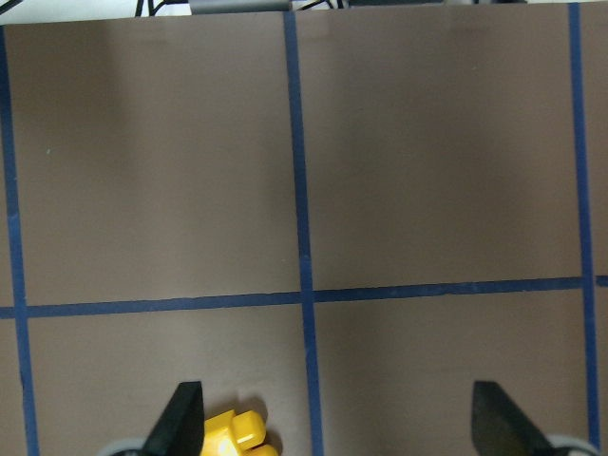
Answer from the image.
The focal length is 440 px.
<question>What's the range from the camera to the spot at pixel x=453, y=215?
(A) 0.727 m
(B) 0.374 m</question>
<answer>B</answer>
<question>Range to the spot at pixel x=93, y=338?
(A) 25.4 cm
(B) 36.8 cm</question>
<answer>B</answer>
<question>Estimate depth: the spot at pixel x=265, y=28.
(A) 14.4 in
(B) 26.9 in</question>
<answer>A</answer>
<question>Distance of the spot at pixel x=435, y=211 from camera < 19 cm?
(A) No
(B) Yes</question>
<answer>A</answer>
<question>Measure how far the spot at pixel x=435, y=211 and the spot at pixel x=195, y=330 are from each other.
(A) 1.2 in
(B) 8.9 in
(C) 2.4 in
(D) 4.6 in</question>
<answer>B</answer>
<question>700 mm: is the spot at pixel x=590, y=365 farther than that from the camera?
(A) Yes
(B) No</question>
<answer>B</answer>
